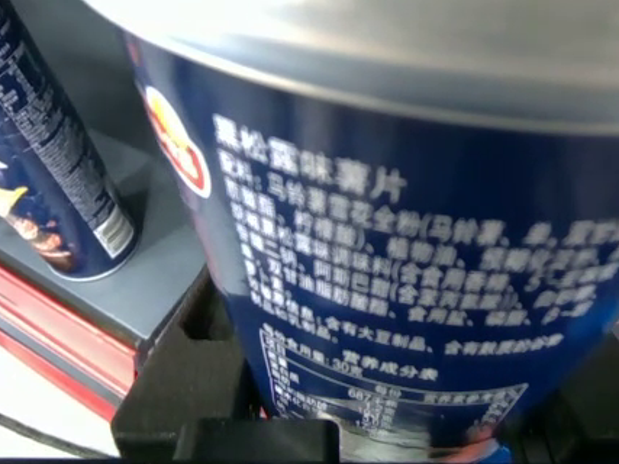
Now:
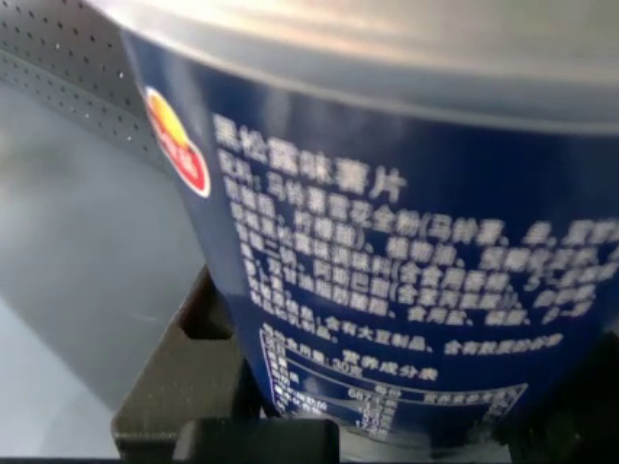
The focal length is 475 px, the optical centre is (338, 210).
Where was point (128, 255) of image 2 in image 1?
[96, 62]
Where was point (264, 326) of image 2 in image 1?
on the gripper
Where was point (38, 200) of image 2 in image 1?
hidden
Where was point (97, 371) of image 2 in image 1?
[94, 128]
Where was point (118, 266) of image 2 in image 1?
[89, 69]
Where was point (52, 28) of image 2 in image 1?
out of view
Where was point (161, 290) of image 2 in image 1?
[128, 81]
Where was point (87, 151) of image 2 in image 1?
out of view
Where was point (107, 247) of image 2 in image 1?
[77, 59]
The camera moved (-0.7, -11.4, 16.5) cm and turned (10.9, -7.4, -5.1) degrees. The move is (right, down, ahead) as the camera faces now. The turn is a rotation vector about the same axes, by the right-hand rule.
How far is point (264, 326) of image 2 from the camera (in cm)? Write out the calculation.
Match in image 1: it moves with the camera, so can't triangulate
Depth by eye: about 6.5 cm
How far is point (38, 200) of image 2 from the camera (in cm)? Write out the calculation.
Match in image 1: hidden, so can't triangulate
Depth by eye: about 44.7 cm
